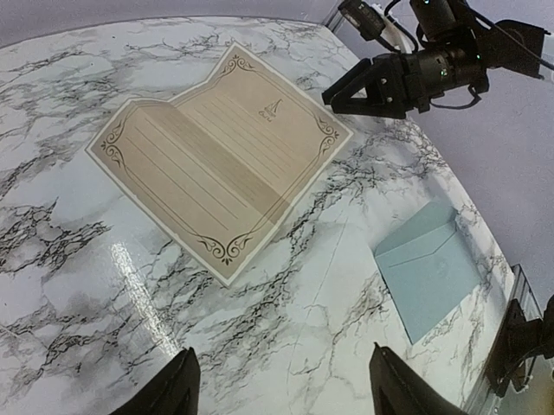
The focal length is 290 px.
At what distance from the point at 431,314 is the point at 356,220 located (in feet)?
0.498

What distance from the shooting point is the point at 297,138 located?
335 millimetres

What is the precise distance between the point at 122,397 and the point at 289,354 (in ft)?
0.452

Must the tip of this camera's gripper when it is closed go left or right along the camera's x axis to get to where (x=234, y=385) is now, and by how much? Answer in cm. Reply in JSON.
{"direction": "left", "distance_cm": 3.8}

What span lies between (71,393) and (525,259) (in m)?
0.758

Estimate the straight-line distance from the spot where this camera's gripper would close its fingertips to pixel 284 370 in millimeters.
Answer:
146

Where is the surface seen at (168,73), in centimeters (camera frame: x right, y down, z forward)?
(-14.1, -17.3, 31.4)

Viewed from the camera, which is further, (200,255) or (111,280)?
(200,255)

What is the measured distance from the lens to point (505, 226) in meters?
0.490

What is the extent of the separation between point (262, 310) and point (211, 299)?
44 mm

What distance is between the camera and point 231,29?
41.8 centimetres

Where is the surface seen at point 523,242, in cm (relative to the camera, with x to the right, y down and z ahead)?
(51.1, 6.2, 47.4)

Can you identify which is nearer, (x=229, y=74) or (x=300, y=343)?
(x=300, y=343)

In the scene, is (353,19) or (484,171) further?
(484,171)

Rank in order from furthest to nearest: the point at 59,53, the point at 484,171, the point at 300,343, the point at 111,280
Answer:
the point at 484,171, the point at 59,53, the point at 300,343, the point at 111,280

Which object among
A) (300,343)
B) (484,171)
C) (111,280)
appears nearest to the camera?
(111,280)

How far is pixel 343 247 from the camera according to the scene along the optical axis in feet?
0.985

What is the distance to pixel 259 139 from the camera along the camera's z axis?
1.056 ft

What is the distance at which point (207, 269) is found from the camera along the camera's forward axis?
23.2cm

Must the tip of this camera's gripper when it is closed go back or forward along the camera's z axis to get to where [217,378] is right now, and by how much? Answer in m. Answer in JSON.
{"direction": "forward", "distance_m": 0.101}

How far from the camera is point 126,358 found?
17.3 centimetres

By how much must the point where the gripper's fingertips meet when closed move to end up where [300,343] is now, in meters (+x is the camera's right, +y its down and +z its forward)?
(0.015, 0.059, 0.141)

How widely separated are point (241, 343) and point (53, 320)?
14.9cm

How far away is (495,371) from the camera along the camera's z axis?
0.311 m

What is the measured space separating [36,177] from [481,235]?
64.1cm

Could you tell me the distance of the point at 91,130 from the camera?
239 mm

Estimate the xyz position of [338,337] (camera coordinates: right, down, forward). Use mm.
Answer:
(52, 115, 251)
